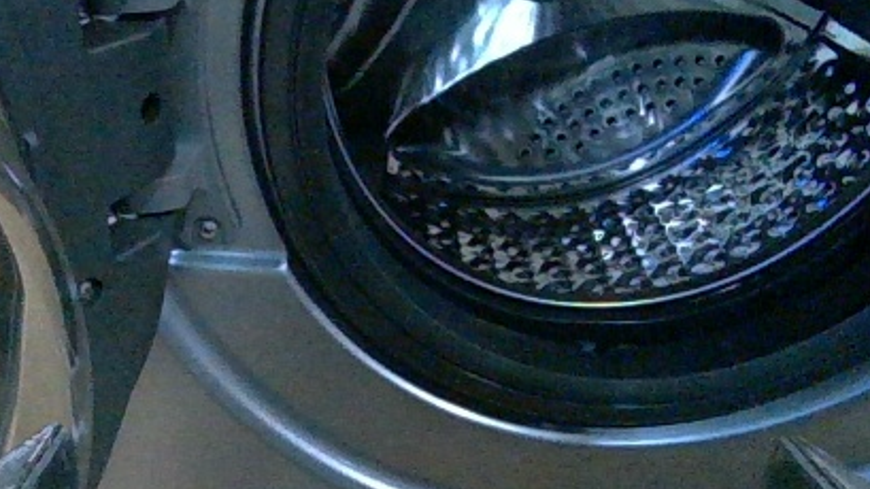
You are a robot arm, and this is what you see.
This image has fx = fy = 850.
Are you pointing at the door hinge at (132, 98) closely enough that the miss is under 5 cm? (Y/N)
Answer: N.
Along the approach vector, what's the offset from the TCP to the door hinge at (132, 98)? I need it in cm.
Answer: 23.7 cm.
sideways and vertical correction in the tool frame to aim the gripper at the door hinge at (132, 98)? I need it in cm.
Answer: Left by 8.5 cm, down by 2.7 cm.
